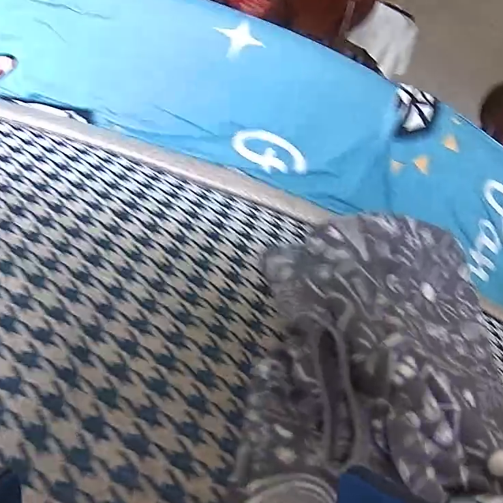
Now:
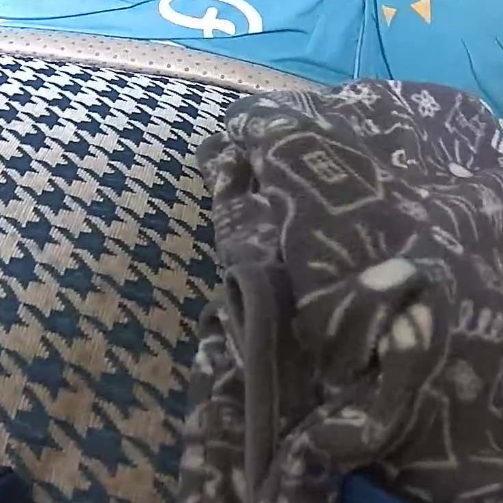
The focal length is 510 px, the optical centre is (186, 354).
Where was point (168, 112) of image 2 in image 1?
[235, 224]
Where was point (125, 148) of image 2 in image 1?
[209, 244]
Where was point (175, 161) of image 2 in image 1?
[241, 258]
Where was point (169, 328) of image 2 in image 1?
[235, 352]
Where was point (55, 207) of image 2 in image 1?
[168, 273]
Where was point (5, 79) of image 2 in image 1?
[126, 177]
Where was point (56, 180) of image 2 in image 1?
[168, 257]
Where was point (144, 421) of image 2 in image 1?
[220, 396]
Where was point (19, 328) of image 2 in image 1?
[150, 336]
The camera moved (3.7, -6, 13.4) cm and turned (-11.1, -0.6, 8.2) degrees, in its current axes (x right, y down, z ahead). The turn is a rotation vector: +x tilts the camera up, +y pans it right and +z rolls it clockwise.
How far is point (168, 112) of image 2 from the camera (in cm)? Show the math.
Same point in image 1: (235, 224)
Lens distortion: too large to triangulate
Depth by eye ~ 28.8 cm
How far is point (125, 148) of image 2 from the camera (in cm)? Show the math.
Same point in image 1: (209, 244)
Lens distortion: too large to triangulate
Depth by eye ~ 25.6 cm
